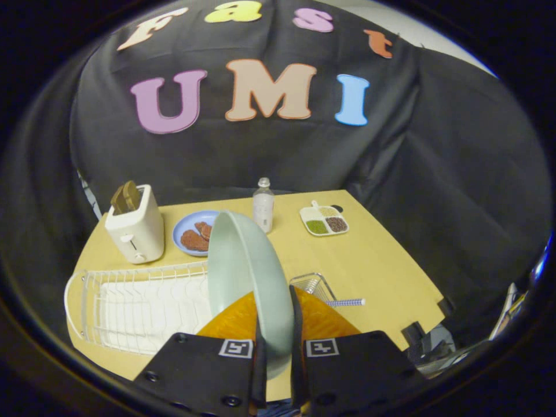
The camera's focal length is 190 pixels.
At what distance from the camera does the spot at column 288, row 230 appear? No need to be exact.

The depth is 64 centimeters.

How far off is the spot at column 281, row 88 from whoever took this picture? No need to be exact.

Maybe 63 centimeters.

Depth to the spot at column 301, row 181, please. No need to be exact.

96 centimeters or so.

